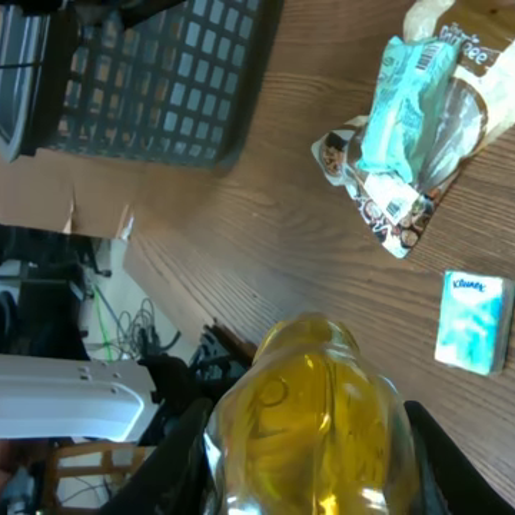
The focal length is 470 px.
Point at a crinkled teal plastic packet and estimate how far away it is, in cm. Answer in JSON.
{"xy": [418, 63], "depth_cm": 38.0}
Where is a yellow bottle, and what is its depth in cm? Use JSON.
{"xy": [306, 437], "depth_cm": 7.5}
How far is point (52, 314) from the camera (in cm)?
362.2
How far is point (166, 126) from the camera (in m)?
0.578
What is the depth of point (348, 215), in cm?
50.6
